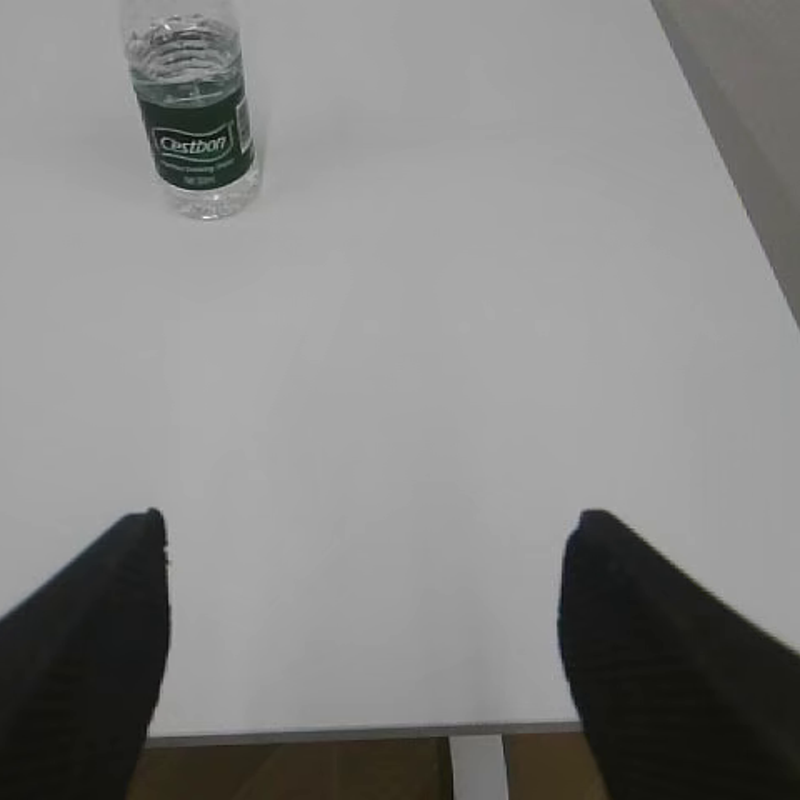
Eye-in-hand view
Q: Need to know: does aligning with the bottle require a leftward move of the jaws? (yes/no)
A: yes
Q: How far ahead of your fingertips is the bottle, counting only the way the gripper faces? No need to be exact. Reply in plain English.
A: The forward distance from the fingertips along the gripper's axis to the bottle is 0.32 metres.
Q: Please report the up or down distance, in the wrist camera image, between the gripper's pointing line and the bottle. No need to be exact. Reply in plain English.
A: For the arm to point straight at the bottle, its up/down shift in the gripper's own frame is 0.02 metres up.
